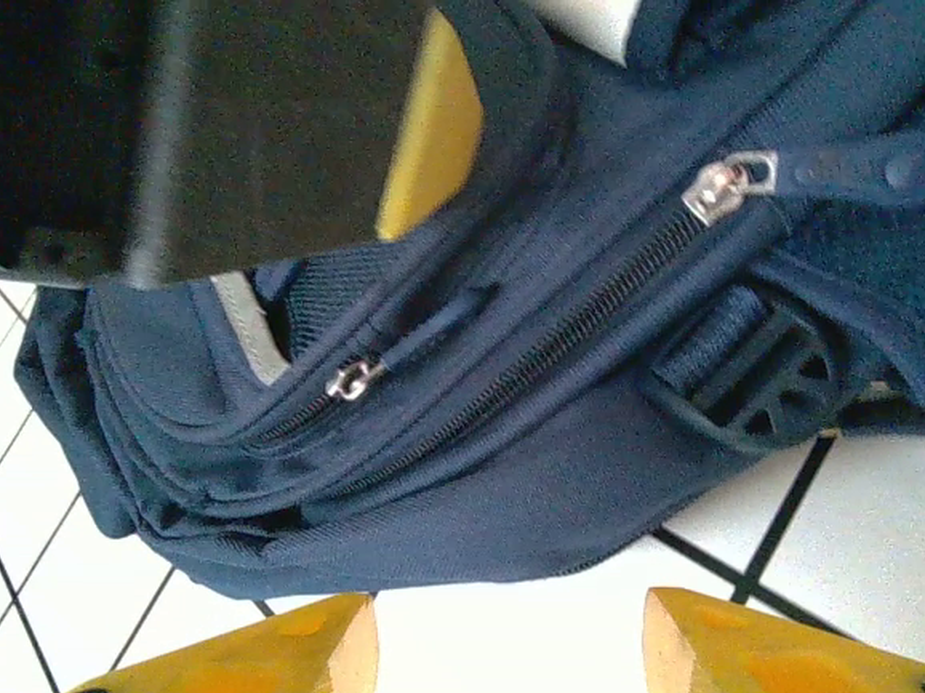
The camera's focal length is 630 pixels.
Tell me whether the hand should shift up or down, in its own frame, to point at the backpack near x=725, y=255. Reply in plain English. In the gripper's own frame, the vertical direction toward the backpack near x=725, y=255 is up.
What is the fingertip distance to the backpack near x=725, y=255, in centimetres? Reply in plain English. Measured from the fingertips, the backpack is 8.8 centimeters away.
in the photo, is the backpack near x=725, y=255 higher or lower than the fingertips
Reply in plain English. The backpack near x=725, y=255 is higher in the photo.
